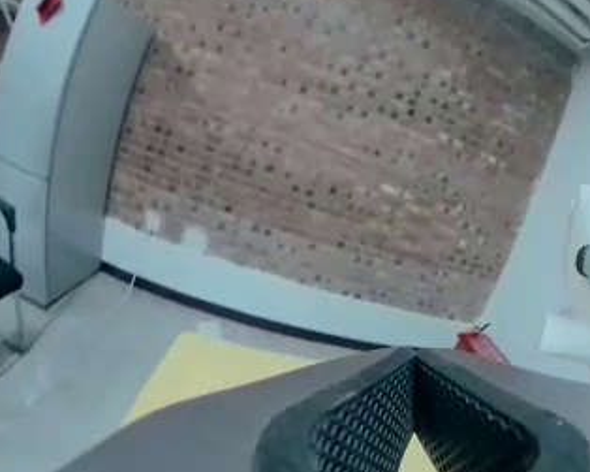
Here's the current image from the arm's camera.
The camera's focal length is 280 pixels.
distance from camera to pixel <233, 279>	1.81 m.
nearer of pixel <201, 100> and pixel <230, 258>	Pixel <201, 100>.
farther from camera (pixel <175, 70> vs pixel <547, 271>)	Pixel <175, 70>.
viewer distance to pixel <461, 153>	1.41 m.
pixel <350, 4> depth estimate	1.27 m.
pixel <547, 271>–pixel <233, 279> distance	1.87 m.
